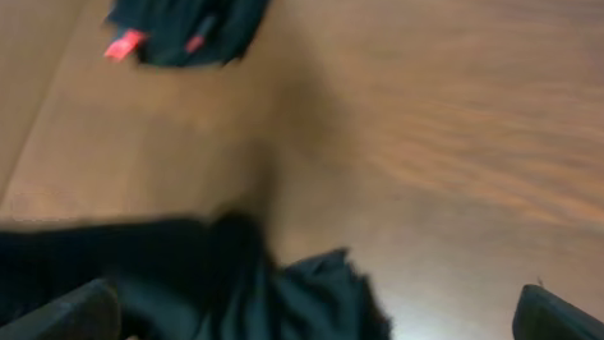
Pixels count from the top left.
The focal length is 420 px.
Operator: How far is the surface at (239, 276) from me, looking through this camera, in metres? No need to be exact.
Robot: About 0.47m from the camera.
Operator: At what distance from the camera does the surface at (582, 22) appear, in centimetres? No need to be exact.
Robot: It's about 37cm away.
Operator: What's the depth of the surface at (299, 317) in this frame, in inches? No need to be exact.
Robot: About 17in.
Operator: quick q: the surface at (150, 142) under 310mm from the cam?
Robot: No
